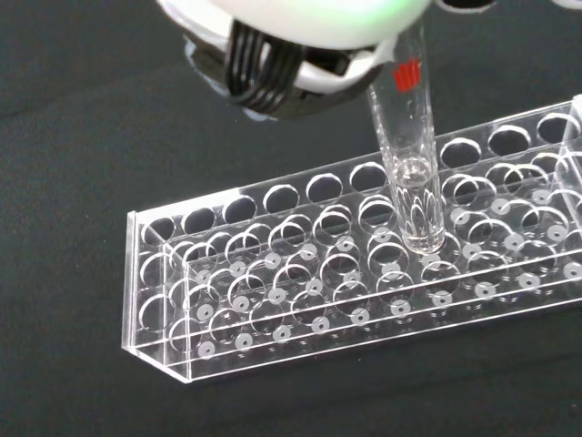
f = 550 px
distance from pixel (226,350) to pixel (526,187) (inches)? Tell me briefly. In the real scene, pixel (226,350) and pixel (526,187) are separated by 7.9 in, point to point.
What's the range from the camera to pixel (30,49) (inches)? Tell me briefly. The depth of pixel (30,49) is 21.1 in.
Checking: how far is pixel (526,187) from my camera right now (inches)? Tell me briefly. The range from the camera to pixel (526,187) is 12.7 in.
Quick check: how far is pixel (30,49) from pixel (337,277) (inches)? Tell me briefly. Between pixel (30,49) and pixel (337,277), the distance is 15.7 in.
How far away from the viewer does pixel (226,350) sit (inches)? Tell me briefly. The camera sees pixel (226,350) at a depth of 13.2 in.
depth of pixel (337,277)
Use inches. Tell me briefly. The distance from the camera to pixel (337,277) is 12.9 in.
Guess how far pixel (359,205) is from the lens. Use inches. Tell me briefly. Pixel (359,205) appears at a camera distance of 13.3 in.
